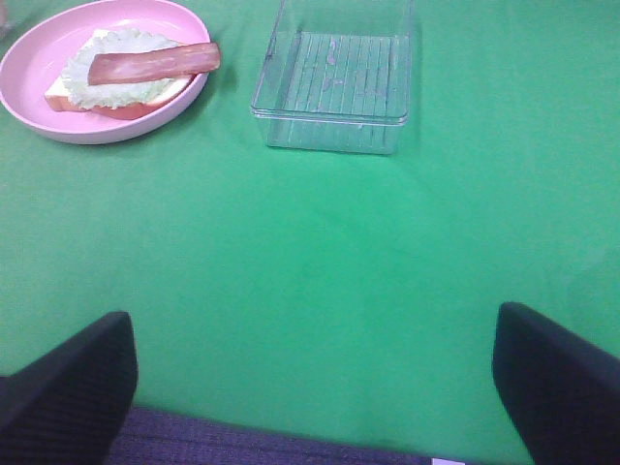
which way would the plate at pixel (29,72) have to go, left or right, to be in the middle of the frame horizontally?
[A] left
[B] right
=> B
Would the bacon strip have to shift to the right or to the left to be centred horizontally in the shot?
[A] left
[B] right
=> B
